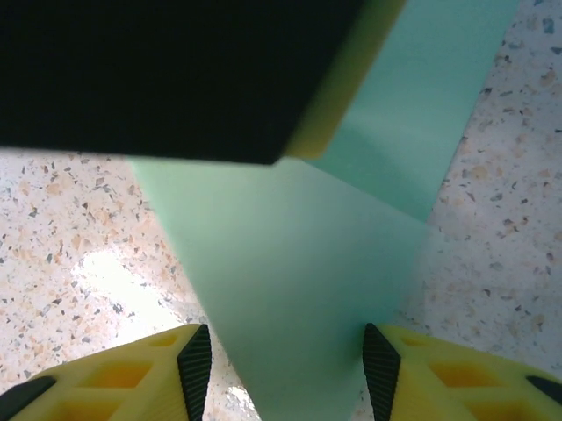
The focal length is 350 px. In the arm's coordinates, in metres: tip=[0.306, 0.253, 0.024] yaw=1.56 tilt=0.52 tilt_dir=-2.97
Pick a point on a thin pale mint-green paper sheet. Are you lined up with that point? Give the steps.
Thin pale mint-green paper sheet: at (295, 258)
Spot straight below the gripper: (292, 325)
Offset right in the picture: about 0.002 m
Offset up in the picture: about 0.021 m
Picture right, in the arm's axes = (cos(yaw), sin(yaw)) = (cos(1.56), sin(1.56)) = (0.011, 1.000)
Picture up, in the arm's axes = (-sin(yaw), cos(yaw)) = (-1.000, 0.011)
Move = offset right * picture right + offset up * picture up = 0.002 * (0.011, 1.000) + 0.021 * (-1.000, 0.011) = (-0.021, 0.002) m
Target = tip + move = (0.306, 0.253) + (-0.021, 0.002) = (0.285, 0.255) m
Distance to move = sqrt((-0.021)^2 + 0.002^2) = 0.021 m
Lined up (within 0.02 m)? 0.021 >= 0.02, so no
